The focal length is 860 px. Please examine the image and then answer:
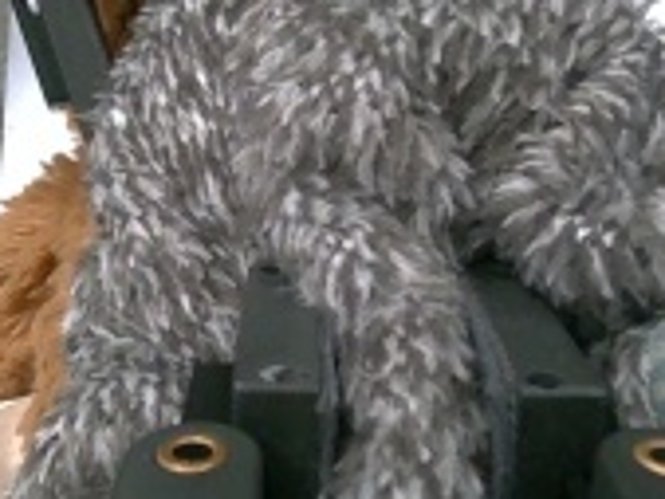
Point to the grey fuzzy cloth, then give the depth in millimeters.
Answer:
[446,119], 98 millimeters

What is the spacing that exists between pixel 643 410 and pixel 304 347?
0.128ft

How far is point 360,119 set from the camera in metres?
0.09

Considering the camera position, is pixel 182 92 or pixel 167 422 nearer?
pixel 167 422

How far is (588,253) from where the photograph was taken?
9.3 centimetres

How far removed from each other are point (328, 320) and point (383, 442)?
1.4 cm

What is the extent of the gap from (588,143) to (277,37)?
0.04 m

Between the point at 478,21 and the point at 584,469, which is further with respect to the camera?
the point at 478,21

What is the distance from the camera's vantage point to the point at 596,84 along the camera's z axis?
0.10 metres

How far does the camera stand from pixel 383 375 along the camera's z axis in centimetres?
8.0

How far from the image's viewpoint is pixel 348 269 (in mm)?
86

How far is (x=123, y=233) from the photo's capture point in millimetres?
102

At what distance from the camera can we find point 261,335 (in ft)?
0.27

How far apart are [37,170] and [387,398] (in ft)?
0.83

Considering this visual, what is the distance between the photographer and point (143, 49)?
0.12 m

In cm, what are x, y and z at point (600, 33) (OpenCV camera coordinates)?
(3.3, -2.7, 10.8)

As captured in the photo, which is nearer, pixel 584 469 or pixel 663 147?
pixel 584 469

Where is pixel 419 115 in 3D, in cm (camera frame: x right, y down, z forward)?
(0.9, -1.5, 9.5)
